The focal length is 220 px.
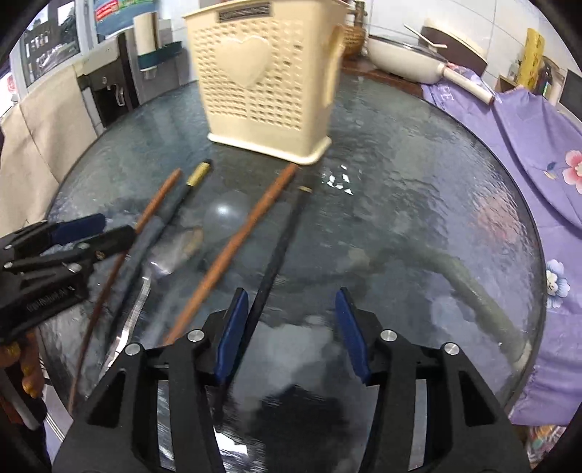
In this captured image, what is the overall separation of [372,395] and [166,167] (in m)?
0.27

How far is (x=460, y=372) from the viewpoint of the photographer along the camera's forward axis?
5.0 centimetres

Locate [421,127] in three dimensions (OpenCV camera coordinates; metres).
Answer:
(0.213, -0.176, 0.291)

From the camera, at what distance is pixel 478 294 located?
13.0 centimetres

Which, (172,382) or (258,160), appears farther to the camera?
(258,160)

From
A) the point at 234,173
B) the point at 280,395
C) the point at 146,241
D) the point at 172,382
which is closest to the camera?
the point at 172,382

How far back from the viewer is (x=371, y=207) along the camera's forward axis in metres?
0.18

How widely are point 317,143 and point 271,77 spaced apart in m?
0.08

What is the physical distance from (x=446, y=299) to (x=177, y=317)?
186 mm

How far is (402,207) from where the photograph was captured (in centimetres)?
18.1

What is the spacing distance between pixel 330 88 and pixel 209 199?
143mm

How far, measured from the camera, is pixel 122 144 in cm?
25.9

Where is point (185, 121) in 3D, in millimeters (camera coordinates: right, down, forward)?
(-160, -172, 281)

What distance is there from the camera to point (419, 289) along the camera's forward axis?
136 mm

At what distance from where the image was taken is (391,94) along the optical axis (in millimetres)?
392

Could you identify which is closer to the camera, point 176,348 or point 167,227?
point 176,348

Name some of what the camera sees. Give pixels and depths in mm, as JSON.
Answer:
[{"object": "white pan", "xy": [407, 62], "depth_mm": 438}, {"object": "black chopstick", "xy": [282, 247], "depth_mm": 155}]

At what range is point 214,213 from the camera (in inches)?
6.76
